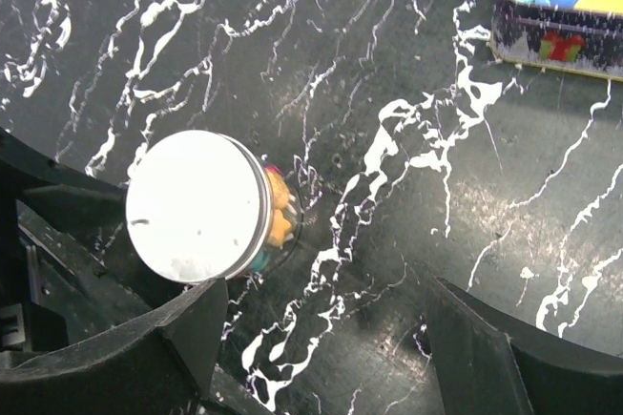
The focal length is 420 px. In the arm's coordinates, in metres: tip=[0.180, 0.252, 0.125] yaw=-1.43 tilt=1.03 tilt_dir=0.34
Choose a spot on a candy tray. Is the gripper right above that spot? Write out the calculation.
Candy tray: pixel (611, 43)
Going straight down, the gripper lands at: (380, 285)
Error right in the image ≈ 0.121 m
Error up in the image ≈ 0.114 m
Image right, in the arm's axes = (cos(yaw), sin(yaw)) = (cos(-1.43), sin(-1.43)) = (0.140, -0.990)
Image up, in the arm's axes = (-sin(yaw), cos(yaw)) = (0.990, 0.140)
Move = error right × image right + error up × image up = 0.121 × (0.140, -0.990) + 0.114 × (0.990, 0.140) = (0.130, -0.104) m
New position = tip + move = (0.180, 0.252) + (0.130, -0.104) = (0.310, 0.148) m
Length of the move = √(0.130² + (-0.104)²) = 0.166 m
Lined up (within 0.02 m)? 0.166 ≥ 0.02, so no
